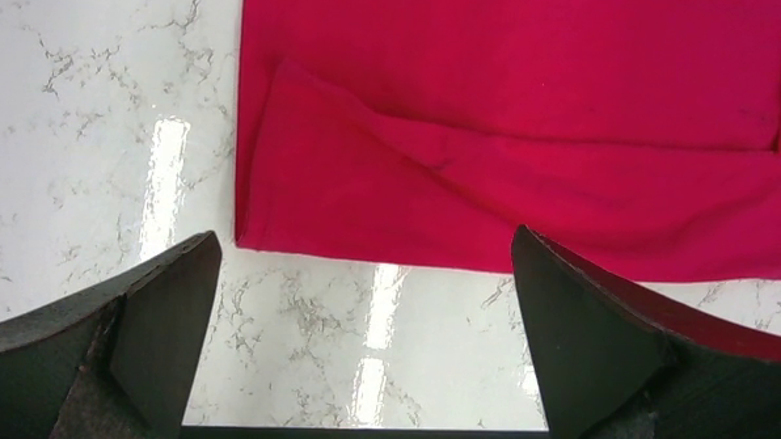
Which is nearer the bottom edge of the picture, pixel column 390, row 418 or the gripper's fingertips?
Pixel column 390, row 418.
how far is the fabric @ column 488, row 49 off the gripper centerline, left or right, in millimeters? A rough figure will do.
Right: 82 millimetres.
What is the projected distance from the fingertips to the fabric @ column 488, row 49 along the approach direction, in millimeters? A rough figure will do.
205 millimetres.
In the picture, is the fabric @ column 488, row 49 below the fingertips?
No.
